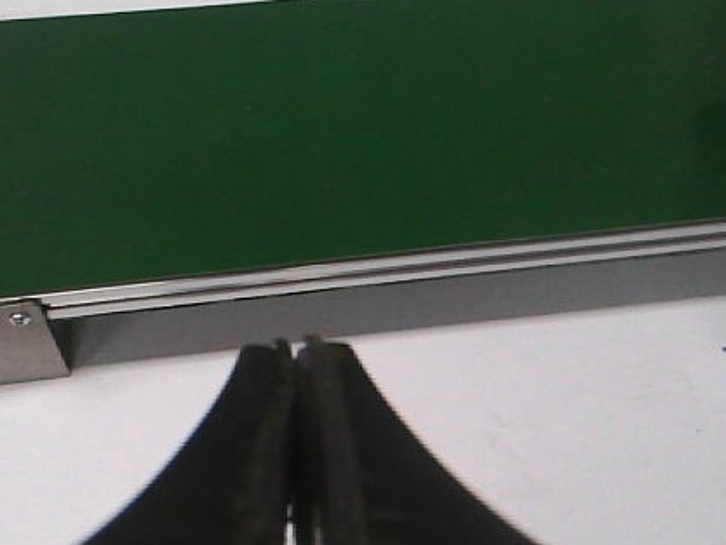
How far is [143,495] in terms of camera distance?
0.264 ft

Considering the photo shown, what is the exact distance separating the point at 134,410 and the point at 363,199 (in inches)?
5.32

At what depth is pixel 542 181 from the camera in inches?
14.23

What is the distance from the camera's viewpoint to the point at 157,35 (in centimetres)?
38.6

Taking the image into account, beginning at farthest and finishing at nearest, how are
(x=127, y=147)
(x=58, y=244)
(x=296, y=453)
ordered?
(x=127, y=147) → (x=58, y=244) → (x=296, y=453)

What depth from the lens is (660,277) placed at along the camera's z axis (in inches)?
16.91

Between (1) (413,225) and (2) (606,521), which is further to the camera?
(2) (606,521)

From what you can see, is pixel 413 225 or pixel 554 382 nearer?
pixel 413 225

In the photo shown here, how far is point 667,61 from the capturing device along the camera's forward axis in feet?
1.32

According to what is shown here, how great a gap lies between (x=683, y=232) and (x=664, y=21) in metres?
0.12

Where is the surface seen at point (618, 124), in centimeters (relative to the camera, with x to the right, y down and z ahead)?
(11.1, -6.5, 38.1)

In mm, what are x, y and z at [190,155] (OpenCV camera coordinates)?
(-73, -49, 354)

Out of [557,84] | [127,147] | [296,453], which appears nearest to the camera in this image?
[296,453]

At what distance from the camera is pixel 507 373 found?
0.40 meters

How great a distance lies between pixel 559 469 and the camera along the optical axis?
0.38 meters

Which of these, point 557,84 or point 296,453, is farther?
point 557,84

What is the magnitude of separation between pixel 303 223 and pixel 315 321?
73mm

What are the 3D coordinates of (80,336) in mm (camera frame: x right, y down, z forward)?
(-128, 30, 384)

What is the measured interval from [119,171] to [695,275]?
0.28m

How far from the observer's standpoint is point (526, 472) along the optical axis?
0.38 m

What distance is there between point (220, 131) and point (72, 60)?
80 millimetres

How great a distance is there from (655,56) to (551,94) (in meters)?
0.06

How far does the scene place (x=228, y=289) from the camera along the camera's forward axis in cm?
33.7
